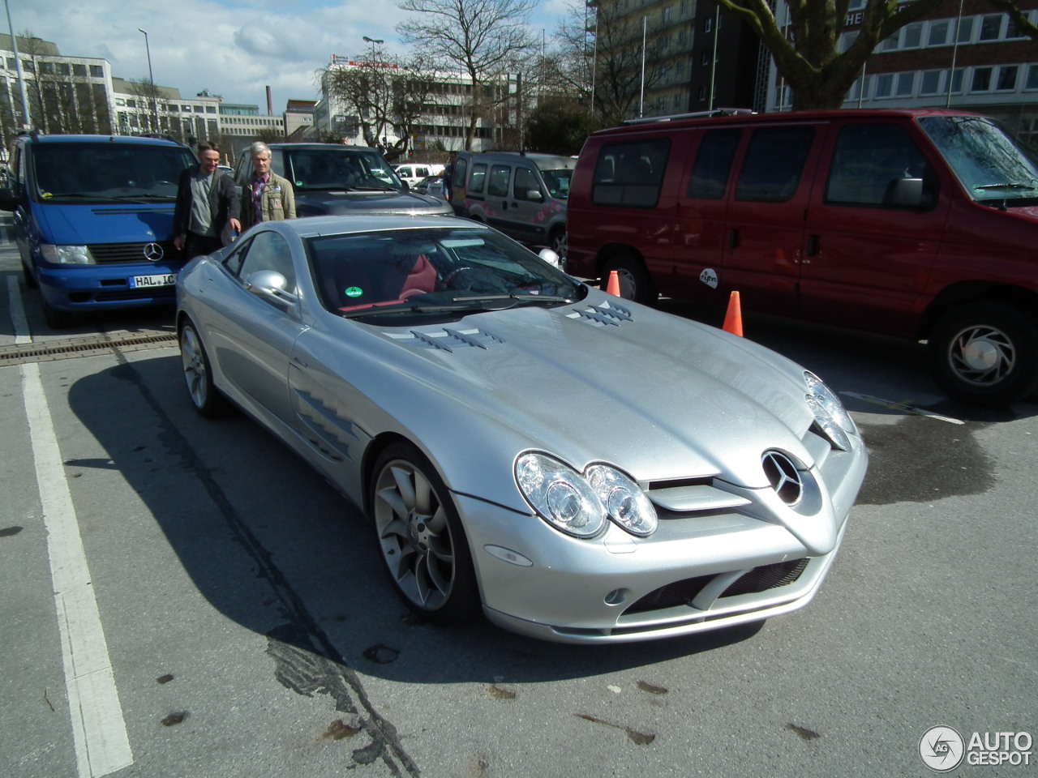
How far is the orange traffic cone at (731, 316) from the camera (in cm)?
586.3
